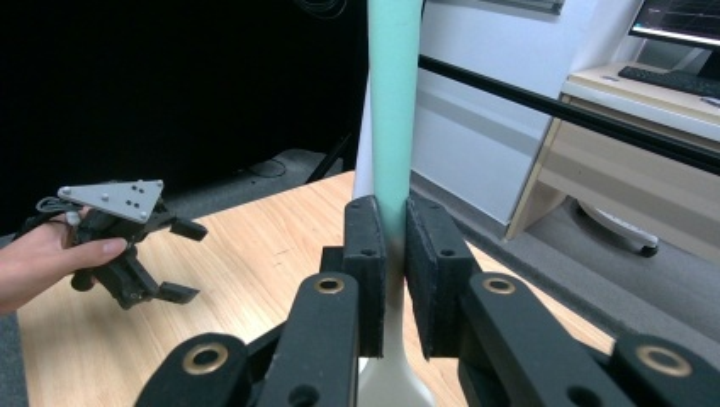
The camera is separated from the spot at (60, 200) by 36.5cm.
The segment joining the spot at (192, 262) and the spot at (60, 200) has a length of 19.9cm.
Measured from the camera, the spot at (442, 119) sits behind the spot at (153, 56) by 45.6cm.
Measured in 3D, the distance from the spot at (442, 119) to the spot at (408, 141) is 173.2cm.
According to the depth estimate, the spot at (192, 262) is 53.5cm from the camera.
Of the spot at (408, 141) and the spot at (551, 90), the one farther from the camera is the spot at (551, 90).
